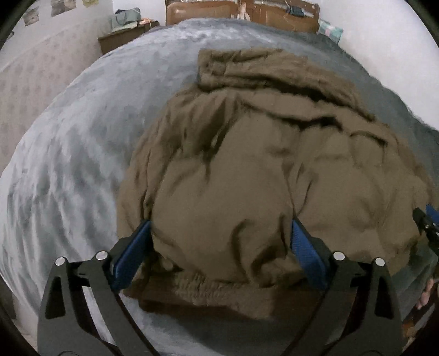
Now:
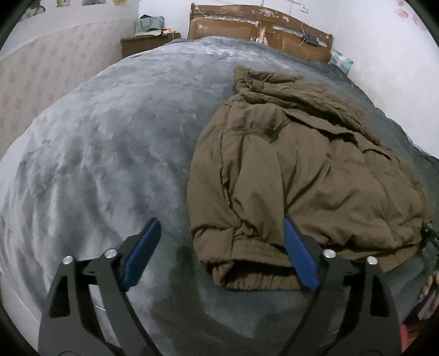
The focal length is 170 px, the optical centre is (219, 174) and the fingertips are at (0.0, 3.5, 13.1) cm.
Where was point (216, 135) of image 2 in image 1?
[146, 151]
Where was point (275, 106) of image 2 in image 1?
[227, 93]
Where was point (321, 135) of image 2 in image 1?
[286, 126]
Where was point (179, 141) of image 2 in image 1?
[123, 155]
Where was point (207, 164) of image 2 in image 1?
[131, 188]
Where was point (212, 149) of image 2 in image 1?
[138, 169]
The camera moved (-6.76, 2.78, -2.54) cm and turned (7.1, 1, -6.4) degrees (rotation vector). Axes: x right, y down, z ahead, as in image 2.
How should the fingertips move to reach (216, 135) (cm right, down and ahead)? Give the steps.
Same point in image 1: (146, 151)
Lens distortion: small
With the camera's turn undone = (146, 151) rotated by (-7.1, -1, 6.4) degrees = (145, 164)
Shift in x = 145 - 216 = -71 px
Pixels from centre = 145 - 219 = -74 px
Depth = (focal length × move right - pixels from centre × move ahead) / shift = (170 × (-6.76) - (-74) × (-2.54)) / (-71) = (-1149.2 - 187.96) / (-71) = -1337.16 / (-71) = 18.8 cm
Right of the camera = (x - centre x) × depth / focal length = (216 - 219) × 18.8 / 170 = -0.3 cm
Down from the camera = (y - centre y) × depth / focal length = (135 - 174) × 18.8 / 170 = -4.3 cm
From the fingertips = (right, down, depth) - fingertips = (-0.3, -4.3, 18.8) - (0.0, 3.5, 13.1) = (-0.3, -7.8, 5.7) cm
Between the fingers? no
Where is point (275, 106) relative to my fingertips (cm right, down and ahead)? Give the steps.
Same point in image 1: (227, 93)
Lens distortion: too large to triangulate
Estimated depth ≈ 22.4 cm
Right of the camera ≈ 8.2 cm
Down from the camera ≈ -10.0 cm
From the fingertips = (right, down, depth) - fingertips = (8.2, -10.0, 22.4) - (0.0, 3.5, 13.1) = (8.2, -13.5, 9.3) cm
Between the fingers? no
